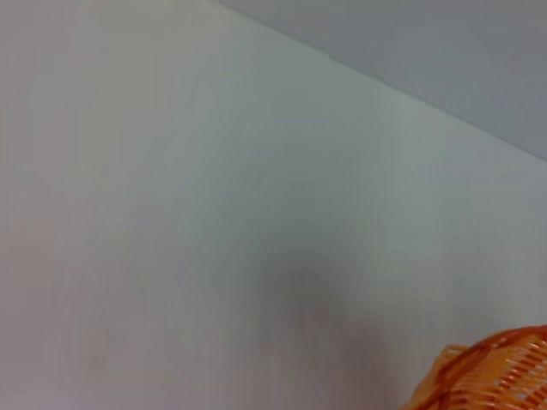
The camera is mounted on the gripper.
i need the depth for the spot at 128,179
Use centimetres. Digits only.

25.6

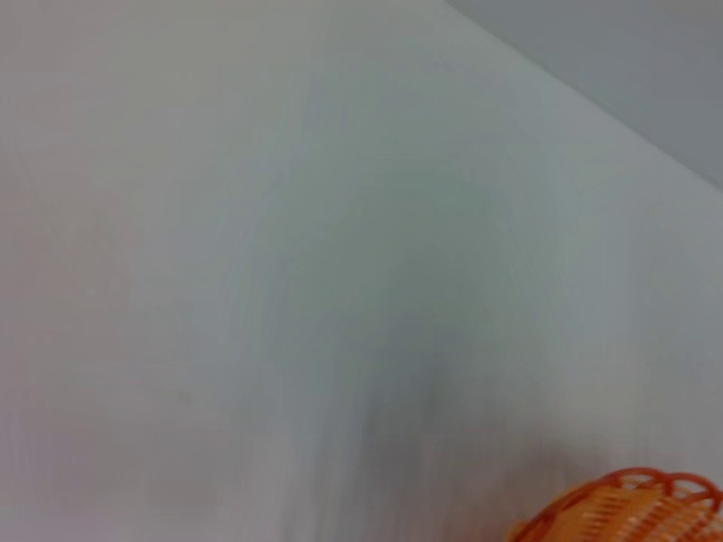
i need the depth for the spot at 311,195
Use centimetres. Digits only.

26.0

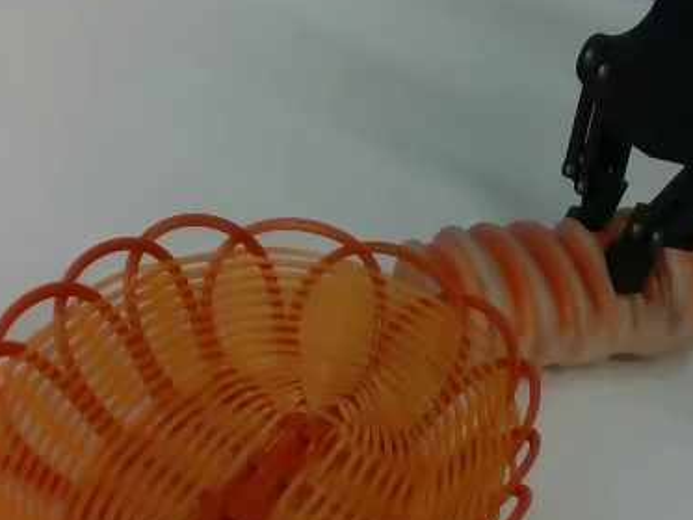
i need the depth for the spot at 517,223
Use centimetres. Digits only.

39.5

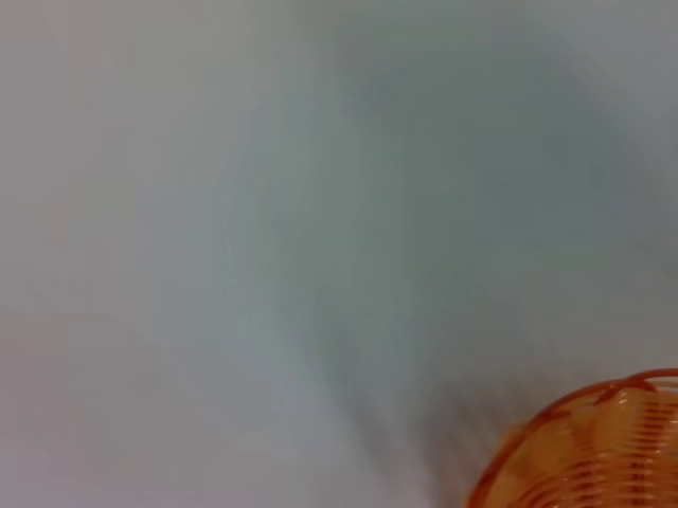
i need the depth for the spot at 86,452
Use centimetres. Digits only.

22.6

